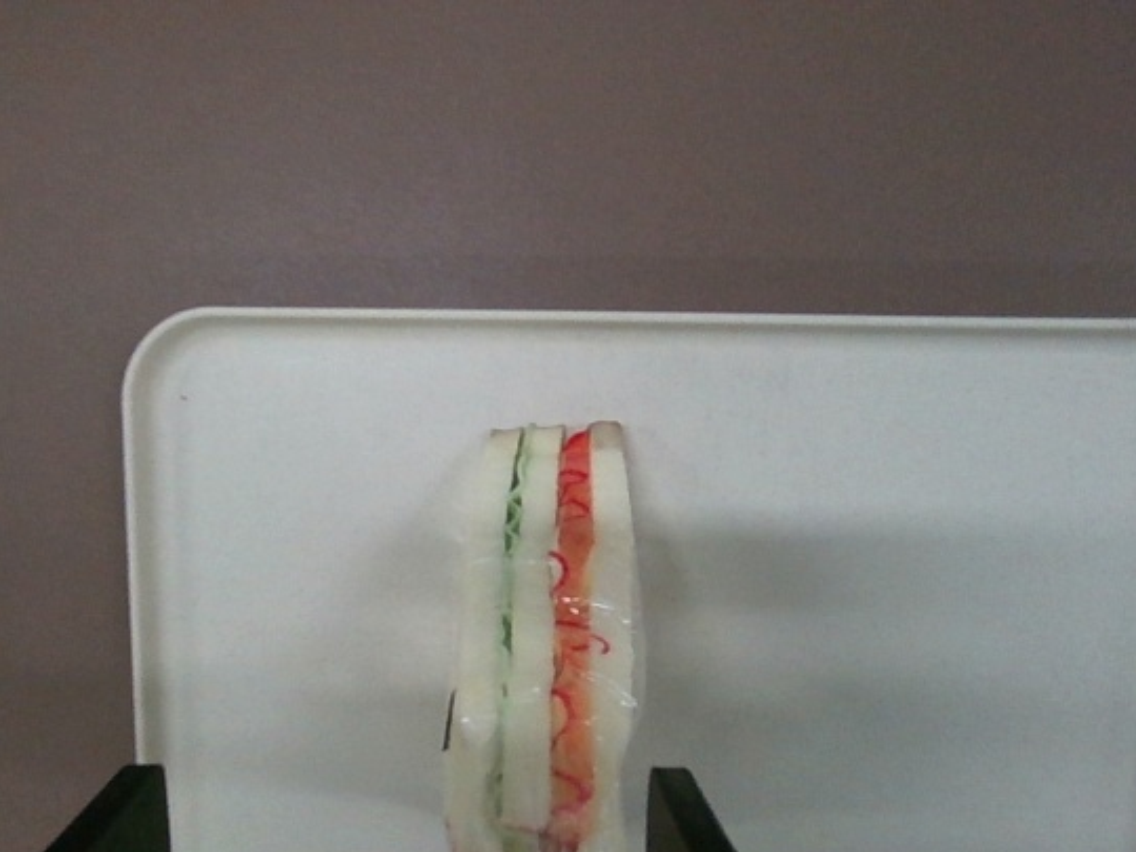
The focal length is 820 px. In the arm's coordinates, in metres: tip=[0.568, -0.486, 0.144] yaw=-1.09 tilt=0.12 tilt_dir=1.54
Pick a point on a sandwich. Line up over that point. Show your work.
Sandwich: pixel (545, 655)
Where the gripper would land: (459, 665)
Offset right in the picture ≈ 0.025 m
Offset up in the picture ≈ 0.003 m
Picture right, in the arm's axes = (cos(yaw), sin(yaw)) = (cos(-1.09), sin(-1.09)) = (0.462, -0.887)
Picture up, in the arm's axes = (-sin(yaw), cos(yaw)) = (0.887, 0.462)
Move = offset right × picture right + offset up × picture up = 0.025 × (0.462, -0.887) + 0.003 × (0.887, 0.462) = (0.014, -0.021) m
New position = tip + move = (0.568, -0.486) + (0.014, -0.021) = (0.582, -0.507) m
Length of the move = √(0.014² + (-0.021)²) = 0.025 m
Lined up before the move (within 0.02 m)? 0.025 ≥ 0.02, so no
